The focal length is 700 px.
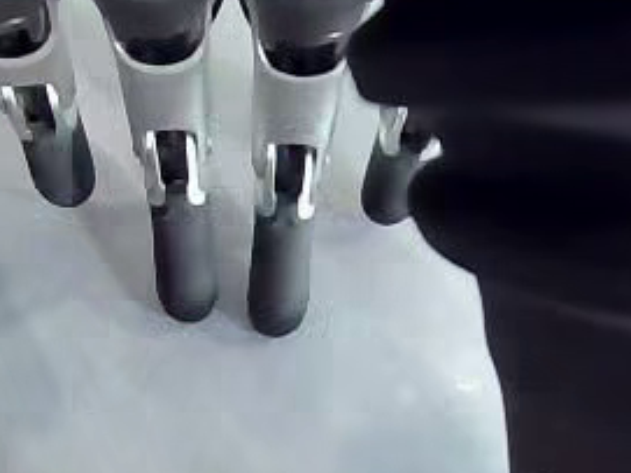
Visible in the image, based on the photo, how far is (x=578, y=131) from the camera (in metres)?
0.050

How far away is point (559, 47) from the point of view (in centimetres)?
4.8

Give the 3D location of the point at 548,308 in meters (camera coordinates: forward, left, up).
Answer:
(0.056, -0.019, -0.006)

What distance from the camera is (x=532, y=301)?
5.7 centimetres

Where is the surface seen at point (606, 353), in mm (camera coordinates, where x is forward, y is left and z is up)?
(54, -23, -9)

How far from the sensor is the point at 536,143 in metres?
0.053

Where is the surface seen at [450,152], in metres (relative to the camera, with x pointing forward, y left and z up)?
(0.060, -0.011, 0.007)

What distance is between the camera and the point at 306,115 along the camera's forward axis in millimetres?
121

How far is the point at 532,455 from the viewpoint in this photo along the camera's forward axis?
64mm

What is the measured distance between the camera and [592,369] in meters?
0.055

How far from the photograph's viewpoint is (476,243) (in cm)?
5.7

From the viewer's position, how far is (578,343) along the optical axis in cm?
5.5
